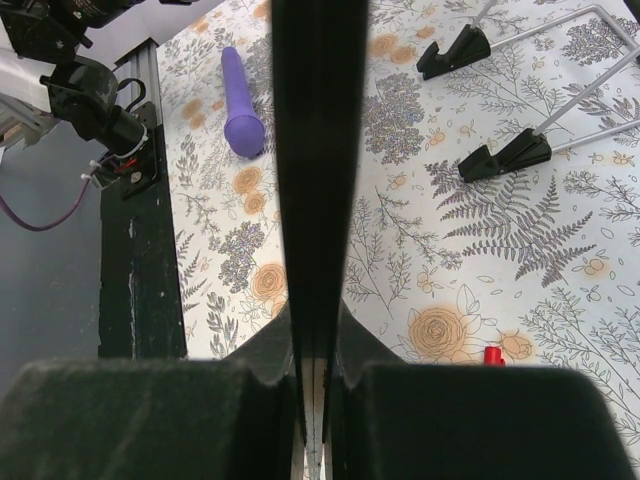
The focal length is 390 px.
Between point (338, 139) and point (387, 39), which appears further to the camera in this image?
point (387, 39)

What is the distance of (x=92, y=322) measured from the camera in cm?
48.3

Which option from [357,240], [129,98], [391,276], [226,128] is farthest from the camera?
[129,98]

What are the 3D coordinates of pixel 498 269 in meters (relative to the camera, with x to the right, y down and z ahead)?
(0.141, 0.020, 0.309)

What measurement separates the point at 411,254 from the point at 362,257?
45 mm

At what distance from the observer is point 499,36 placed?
0.41m

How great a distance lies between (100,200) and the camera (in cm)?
60.3

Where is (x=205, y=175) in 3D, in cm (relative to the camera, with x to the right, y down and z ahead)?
(-15.1, -9.1, 51.7)

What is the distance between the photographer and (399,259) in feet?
1.14

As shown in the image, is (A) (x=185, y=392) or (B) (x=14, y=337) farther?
(B) (x=14, y=337)

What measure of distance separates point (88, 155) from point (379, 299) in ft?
2.00

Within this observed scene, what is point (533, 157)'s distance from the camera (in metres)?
0.32

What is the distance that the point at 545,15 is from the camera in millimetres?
401

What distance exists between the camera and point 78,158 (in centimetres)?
69.9

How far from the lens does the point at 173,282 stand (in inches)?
17.91

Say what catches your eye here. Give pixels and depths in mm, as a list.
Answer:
- purple cylinder [242, 95]: 501 mm
- small red cap [492, 354]: 277 mm

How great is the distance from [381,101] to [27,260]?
59.2cm

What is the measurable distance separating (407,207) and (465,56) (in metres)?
0.18
